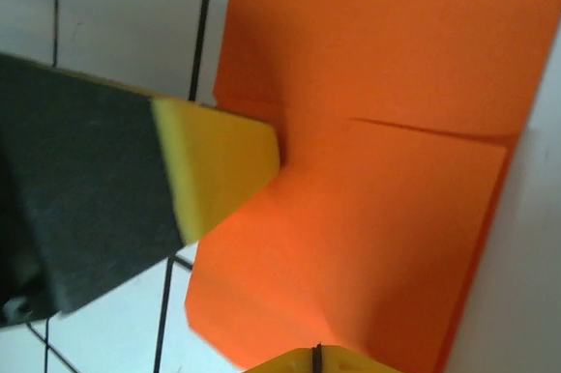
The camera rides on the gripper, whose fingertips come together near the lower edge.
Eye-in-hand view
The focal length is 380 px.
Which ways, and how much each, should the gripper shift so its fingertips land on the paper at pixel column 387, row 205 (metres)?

0.019 right; 0.032 up; 0.027 forward

